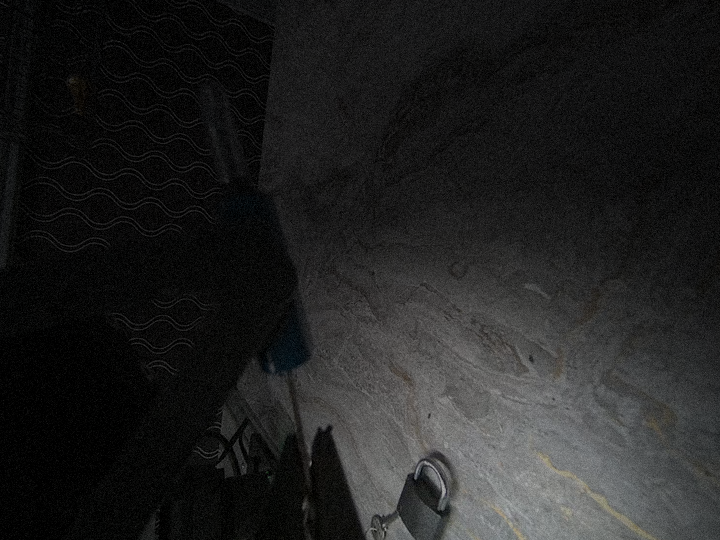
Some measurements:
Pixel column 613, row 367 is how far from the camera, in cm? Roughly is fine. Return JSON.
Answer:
{"result_cm": 17}
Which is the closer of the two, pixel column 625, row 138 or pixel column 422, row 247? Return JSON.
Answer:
{"result": "pixel column 625, row 138"}
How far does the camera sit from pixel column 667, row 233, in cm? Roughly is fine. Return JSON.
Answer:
{"result_cm": 16}
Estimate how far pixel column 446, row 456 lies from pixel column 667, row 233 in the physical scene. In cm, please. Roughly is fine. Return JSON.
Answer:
{"result_cm": 17}
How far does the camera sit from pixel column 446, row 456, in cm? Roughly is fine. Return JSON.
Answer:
{"result_cm": 23}
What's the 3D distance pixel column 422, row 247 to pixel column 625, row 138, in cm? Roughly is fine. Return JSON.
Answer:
{"result_cm": 12}
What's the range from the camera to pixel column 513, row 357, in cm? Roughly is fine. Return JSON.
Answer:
{"result_cm": 20}
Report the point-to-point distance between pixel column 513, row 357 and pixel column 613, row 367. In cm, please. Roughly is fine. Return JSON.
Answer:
{"result_cm": 4}
